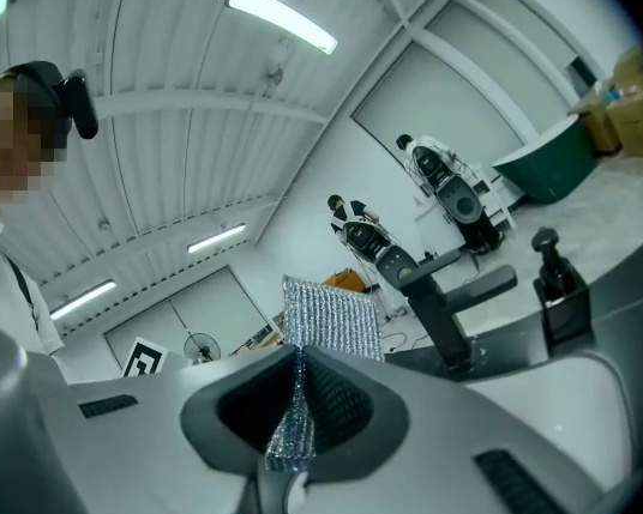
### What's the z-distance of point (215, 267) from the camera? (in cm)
413.3

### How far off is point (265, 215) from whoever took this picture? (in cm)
416.0

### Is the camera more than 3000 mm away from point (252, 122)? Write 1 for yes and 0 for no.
0

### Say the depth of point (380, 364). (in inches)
3.3

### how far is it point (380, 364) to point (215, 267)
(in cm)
488.6

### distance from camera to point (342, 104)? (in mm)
2368

